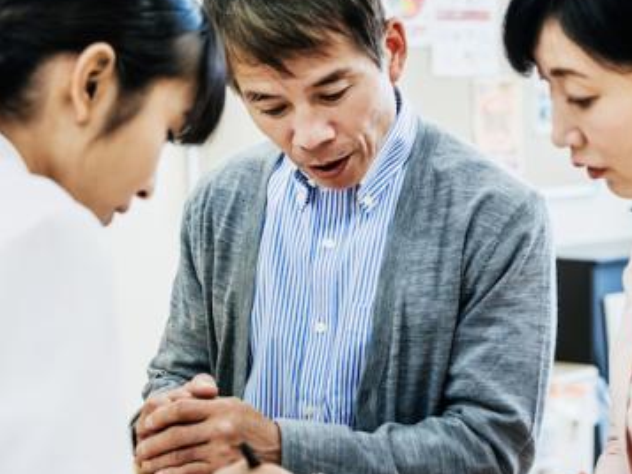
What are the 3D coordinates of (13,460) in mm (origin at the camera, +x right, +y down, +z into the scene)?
(-217, 160, 1148)

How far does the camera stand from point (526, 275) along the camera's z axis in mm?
1951

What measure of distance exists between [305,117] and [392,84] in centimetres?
16

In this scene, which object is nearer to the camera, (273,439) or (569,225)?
(273,439)

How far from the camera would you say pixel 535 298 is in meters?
1.95

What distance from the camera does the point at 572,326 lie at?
5.46 m

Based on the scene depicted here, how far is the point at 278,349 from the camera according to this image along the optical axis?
209cm

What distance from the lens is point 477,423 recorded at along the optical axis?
1898 mm

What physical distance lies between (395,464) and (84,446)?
746 mm

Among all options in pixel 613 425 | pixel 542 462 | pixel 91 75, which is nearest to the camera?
pixel 91 75

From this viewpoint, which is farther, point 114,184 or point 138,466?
point 138,466

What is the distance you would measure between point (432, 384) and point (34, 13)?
837mm

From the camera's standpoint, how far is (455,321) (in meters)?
1.97

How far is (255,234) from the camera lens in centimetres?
213

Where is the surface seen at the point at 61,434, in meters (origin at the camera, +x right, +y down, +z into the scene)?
(-0.19, 0.14, 1.16)

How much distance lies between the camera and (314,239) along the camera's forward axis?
82.4 inches

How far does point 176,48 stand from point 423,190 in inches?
27.0

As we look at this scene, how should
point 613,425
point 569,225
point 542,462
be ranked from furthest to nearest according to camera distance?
point 569,225 > point 542,462 > point 613,425

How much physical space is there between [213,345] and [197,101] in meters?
0.79

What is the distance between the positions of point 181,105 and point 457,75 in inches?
162

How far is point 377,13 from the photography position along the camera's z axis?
1.98 metres

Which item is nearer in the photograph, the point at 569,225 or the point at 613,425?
the point at 613,425

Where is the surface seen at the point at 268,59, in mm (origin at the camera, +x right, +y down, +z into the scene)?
(-59, -220, 1952)
